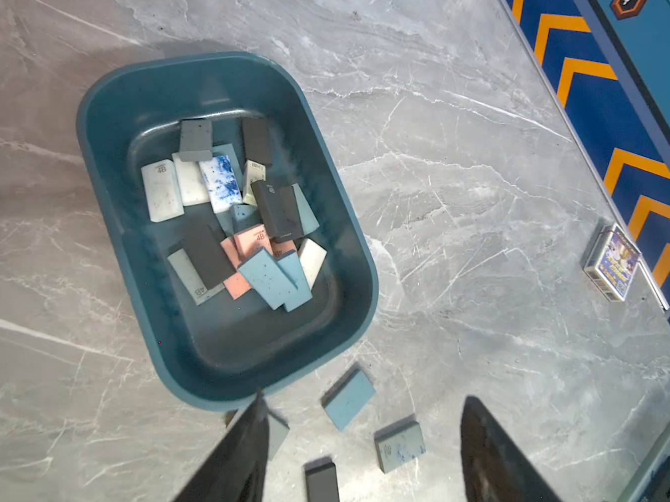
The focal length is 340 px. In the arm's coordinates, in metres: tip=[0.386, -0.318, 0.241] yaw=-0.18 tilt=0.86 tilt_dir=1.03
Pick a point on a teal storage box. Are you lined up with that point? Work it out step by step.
Teal storage box: pixel (226, 348)
Spot straight below the gripper: (282, 372)
Error right in the picture ≈ -0.039 m
Error up in the picture ≈ 0.014 m
Picture right, in the arm's axes = (cos(yaw), sin(yaw)) = (cos(-0.18), sin(-0.18)) = (0.984, -0.179)
Picture up, in the arm's axes = (-sin(yaw), cos(yaw)) = (0.179, 0.984)
Move = error right × picture right + error up × picture up = -0.039 × (0.984, -0.179) + 0.014 × (0.179, 0.984) = (-0.036, 0.021) m
New position = tip + move = (0.386, -0.318) + (-0.036, 0.021) = (0.350, -0.297) m
Distance to move = √((-0.036)² + 0.021²) = 0.042 m
Lined up (within 0.02 m)? 0.042 ≥ 0.02, so no
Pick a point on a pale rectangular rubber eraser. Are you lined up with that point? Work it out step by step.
Pale rectangular rubber eraser: pixel (186, 169)
Spot straight below the gripper: (282, 372)
Error right in the picture ≈ -0.088 m
Error up in the picture ≈ 0.153 m
Picture right, in the arm's axes = (cos(yaw), sin(yaw)) = (cos(-0.18), sin(-0.18)) = (0.984, -0.179)
Picture up, in the arm's axes = (-sin(yaw), cos(yaw)) = (0.179, 0.984)
Move = error right × picture right + error up × picture up = -0.088 × (0.984, -0.179) + 0.153 × (0.179, 0.984) = (-0.059, 0.166) m
New position = tip + move = (0.386, -0.318) + (-0.059, 0.166) = (0.327, -0.152) m
Distance to move = √((-0.059)² + 0.166²) = 0.176 m
Lined up (within 0.02 m)? 0.176 ≥ 0.02, so no
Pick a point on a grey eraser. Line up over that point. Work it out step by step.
Grey eraser: pixel (400, 447)
Spot straight below the gripper: (282, 372)
Error right in the picture ≈ 0.118 m
Error up in the picture ≈ -0.066 m
Picture right, in the arm's axes = (cos(yaw), sin(yaw)) = (cos(-0.18), sin(-0.18)) = (0.984, -0.179)
Picture up, in the arm's axes = (-sin(yaw), cos(yaw)) = (0.179, 0.984)
Move = error right × picture right + error up × picture up = 0.118 × (0.984, -0.179) + (-0.066) × (0.179, 0.984) = (0.104, -0.086) m
New position = tip + move = (0.386, -0.318) + (0.104, -0.086) = (0.490, -0.404) m
Distance to move = √(0.104² + (-0.086)²) = 0.135 m
Lined up before the move (within 0.02 m)? 0.135 ≥ 0.02, so no
